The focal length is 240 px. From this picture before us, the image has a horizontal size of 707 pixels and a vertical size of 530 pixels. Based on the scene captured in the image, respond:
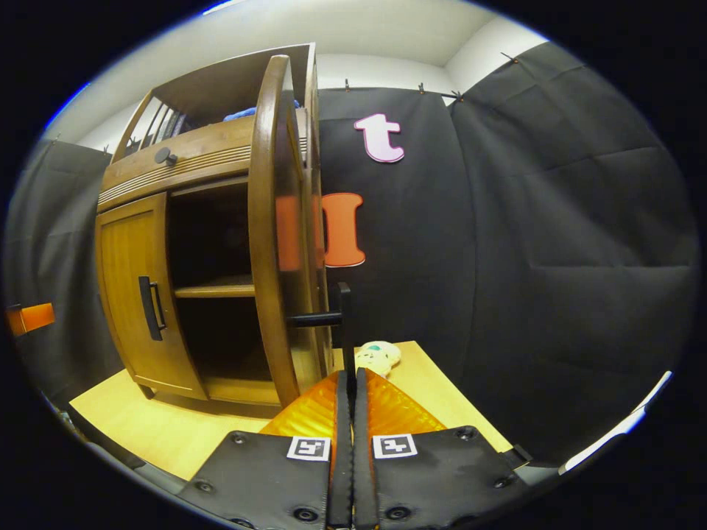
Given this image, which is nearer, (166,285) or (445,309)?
(166,285)

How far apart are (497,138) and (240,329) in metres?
1.405

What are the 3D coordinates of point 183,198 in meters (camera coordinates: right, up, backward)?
(-0.362, 0.165, -0.383)

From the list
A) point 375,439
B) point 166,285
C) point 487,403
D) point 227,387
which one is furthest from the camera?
point 487,403

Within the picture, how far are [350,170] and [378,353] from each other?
2.676 ft

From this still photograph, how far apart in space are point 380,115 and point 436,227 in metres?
0.666

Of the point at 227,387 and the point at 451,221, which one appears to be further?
the point at 451,221

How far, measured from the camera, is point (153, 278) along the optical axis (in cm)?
35.1

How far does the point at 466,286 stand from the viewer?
970mm

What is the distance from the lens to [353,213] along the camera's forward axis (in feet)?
3.070

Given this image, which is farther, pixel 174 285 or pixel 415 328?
pixel 415 328

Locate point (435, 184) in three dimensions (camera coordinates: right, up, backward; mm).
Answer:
(369, 410, -945)

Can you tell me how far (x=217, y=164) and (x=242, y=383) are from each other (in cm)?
58.1

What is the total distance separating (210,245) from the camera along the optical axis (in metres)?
0.692

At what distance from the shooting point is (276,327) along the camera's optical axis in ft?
0.446

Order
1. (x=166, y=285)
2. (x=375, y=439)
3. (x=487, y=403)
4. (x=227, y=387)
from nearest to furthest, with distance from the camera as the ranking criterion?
1. (x=375, y=439)
2. (x=166, y=285)
3. (x=227, y=387)
4. (x=487, y=403)

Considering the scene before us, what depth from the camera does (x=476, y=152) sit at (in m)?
0.891

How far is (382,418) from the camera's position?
0.078m

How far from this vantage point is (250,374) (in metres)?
0.535

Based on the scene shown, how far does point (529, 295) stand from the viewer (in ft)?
2.217

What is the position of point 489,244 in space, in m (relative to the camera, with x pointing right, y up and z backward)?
(0.587, 0.105, -0.884)

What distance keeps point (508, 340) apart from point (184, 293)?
1070 mm

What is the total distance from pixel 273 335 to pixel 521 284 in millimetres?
898
